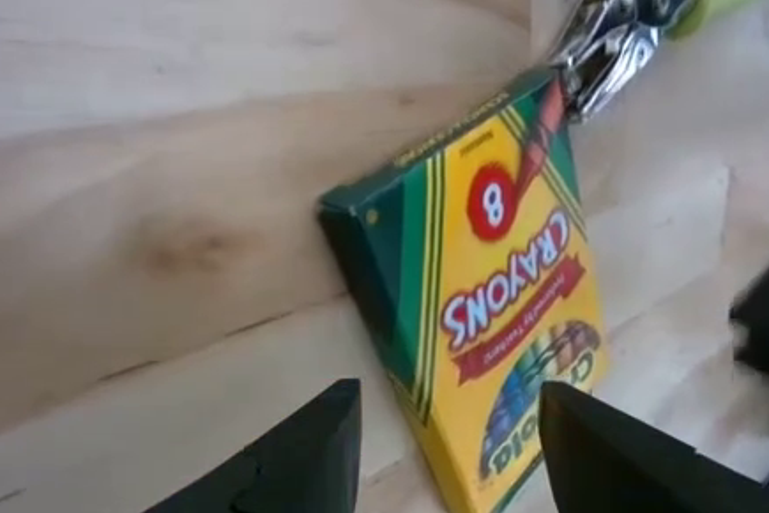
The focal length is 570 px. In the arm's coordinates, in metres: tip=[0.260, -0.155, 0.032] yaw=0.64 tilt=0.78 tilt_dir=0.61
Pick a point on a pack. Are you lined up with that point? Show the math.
Pack: at (492, 315)
Spot straight below the gripper: (387, 370)
Error right in the picture: about 0.030 m
Error up in the picture: about 0.005 m
Picture right, in the arm's axes = (cos(yaw), sin(yaw)) = (cos(0.64), sin(0.64)) = (0.802, 0.597)
Picture up, in the arm's axes = (-sin(yaw), cos(yaw)) = (-0.597, 0.802)
Move = error right * picture right + error up * picture up = 0.030 * (0.802, 0.597) + 0.005 * (-0.597, 0.802) = (0.021, 0.022) m
New position = tip + move = (0.260, -0.155) + (0.021, 0.022) = (0.281, -0.133) m
Distance to move = sqrt(0.021^2 + 0.022^2) = 0.030 m
Lined up (within 0.02 m)? 0.030 >= 0.02, so no
